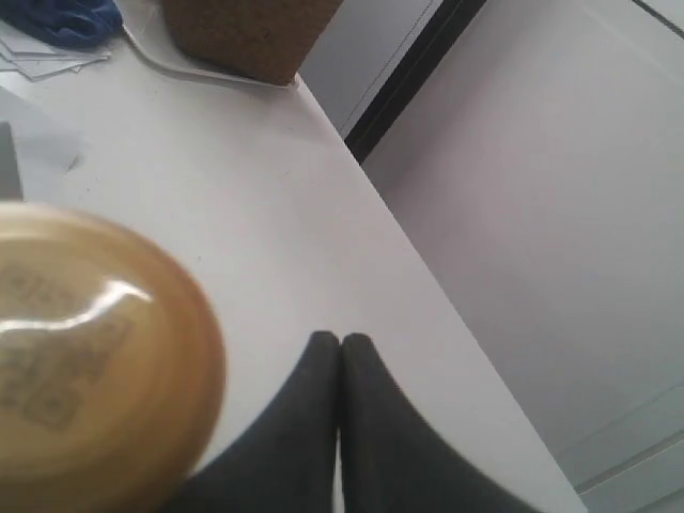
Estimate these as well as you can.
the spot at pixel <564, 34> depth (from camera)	97.4 centimeters.
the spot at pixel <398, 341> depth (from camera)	50.2 centimeters.
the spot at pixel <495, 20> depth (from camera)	108.3 centimeters.
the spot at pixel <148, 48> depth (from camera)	60.8 centimeters.
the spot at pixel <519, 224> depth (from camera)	103.6 centimeters.
